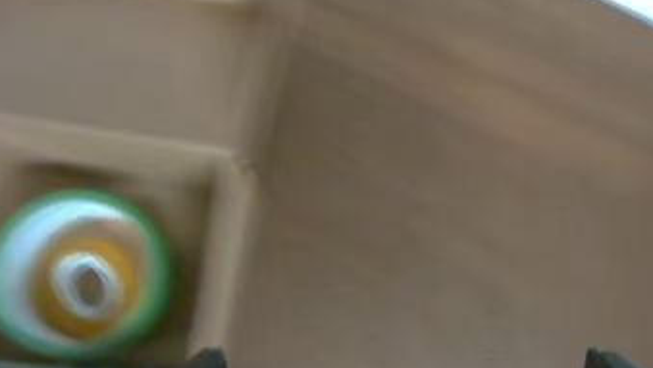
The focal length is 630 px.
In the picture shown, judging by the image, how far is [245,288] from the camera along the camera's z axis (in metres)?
0.42

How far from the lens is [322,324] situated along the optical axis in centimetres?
41.2

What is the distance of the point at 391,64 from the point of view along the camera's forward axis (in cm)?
45.7

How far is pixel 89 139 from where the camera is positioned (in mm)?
371

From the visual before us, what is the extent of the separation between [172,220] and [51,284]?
76 millimetres

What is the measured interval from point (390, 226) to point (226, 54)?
6.12 inches

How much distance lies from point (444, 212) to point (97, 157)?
0.743 ft

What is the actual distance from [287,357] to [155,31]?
8.64 inches

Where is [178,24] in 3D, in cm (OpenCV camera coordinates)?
(-9.3, -10.2, 40.8)

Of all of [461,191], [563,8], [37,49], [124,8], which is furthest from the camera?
[563,8]

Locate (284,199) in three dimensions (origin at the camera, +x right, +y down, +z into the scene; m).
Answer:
(-0.027, 0.010, 0.429)

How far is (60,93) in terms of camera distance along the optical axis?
0.36m

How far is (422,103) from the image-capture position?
0.45 meters

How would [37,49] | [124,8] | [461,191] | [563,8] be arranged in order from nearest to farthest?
[37,49]
[124,8]
[461,191]
[563,8]

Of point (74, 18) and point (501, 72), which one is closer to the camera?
point (74, 18)

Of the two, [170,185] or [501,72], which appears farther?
[501,72]

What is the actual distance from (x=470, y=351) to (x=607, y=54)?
10.10 inches

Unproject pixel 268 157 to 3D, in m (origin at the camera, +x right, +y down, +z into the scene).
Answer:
(-0.038, -0.019, 0.435)

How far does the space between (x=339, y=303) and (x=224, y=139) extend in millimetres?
134

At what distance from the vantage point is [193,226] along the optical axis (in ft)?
1.38

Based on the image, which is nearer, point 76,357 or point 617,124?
point 76,357

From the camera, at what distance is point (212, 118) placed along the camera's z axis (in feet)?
1.21

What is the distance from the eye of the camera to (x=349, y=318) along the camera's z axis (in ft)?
1.36
